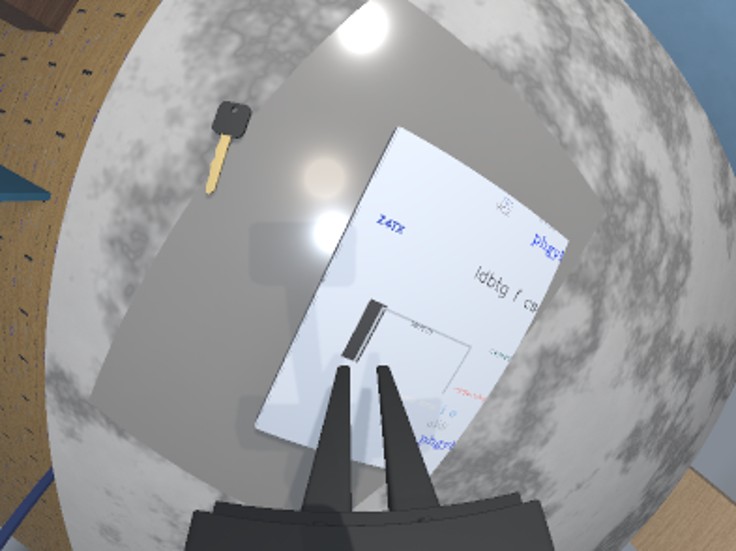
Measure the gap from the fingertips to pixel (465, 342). 6.9 centimetres.
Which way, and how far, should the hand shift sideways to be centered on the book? 3.1 centimetres to the right to line up with the book.
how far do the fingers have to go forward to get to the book 3.2 centimetres ahead.
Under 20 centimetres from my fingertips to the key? yes
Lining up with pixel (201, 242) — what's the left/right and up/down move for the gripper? Shift 9.0 centimetres to the left and 4.8 centimetres up.
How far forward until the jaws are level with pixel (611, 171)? I'd say 9.1 centimetres.
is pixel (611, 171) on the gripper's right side yes
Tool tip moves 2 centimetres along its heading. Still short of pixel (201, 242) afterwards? yes
